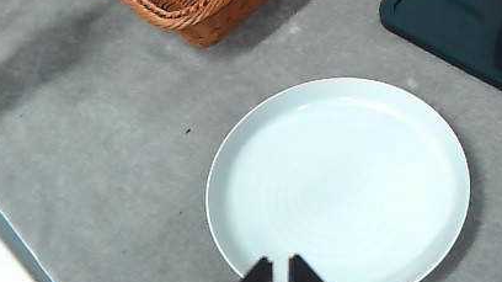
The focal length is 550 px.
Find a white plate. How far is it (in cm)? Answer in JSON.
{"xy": [343, 174], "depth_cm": 41.0}
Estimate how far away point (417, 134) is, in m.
0.41
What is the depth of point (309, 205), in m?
0.40
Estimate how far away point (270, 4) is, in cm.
53.5
